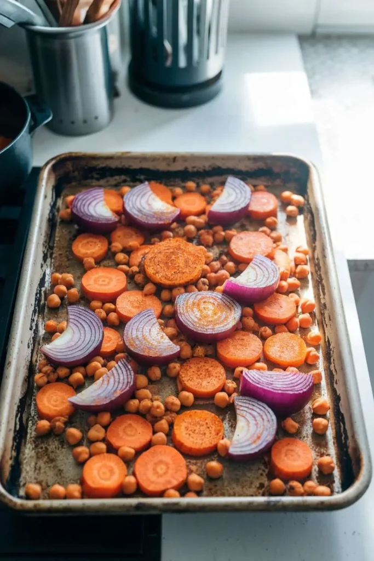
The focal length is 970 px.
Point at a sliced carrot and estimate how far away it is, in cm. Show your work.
Location: (174, 262)
Edges: (144, 266), (205, 259)
Size in the image = √((205 − 144)² + (266 − 259)²) = 61 px
Actual size ≈ 7.4 cm
Distance from the camera = focal length × actual size ÷ size in the image = 970 × 7.4 ÷ 61 = 117.7 cm
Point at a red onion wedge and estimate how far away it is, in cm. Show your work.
Location: (278, 389)
Edges: (240, 382), (311, 395)
Size in the image = √((311 − 240)² + (395 − 382)²) = 72 px
Actual size ≈ 7.8 cm
Distance from the camera = focal length × actual size ÷ size in the image = 970 × 7.8 ÷ 72 = 105.1 cm
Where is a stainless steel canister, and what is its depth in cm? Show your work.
Location: (75, 74)
Edges: (72, 27), (79, 133)
Size in the image = √((79 − 72)² + (133 − 27)²) = 106 px
Actual size ≈ 14.0 cm
Distance from the camera = focal length × actual size ÷ size in the image = 970 × 14.0 ÷ 106 = 128.1 cm
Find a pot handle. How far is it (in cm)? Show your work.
Location: (38, 112)
Edges: (33, 94), (41, 125)
Size in the image = √((41 − 33)² + (125 − 94)²) = 32 px
Actual size ≈ 4.1 cm
Distance from the camera = focal length × actual size ÷ size in the image = 970 × 4.1 ÷ 32 = 124.3 cm
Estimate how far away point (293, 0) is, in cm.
150.8
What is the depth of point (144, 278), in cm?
117.7
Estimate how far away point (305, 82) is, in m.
1.448
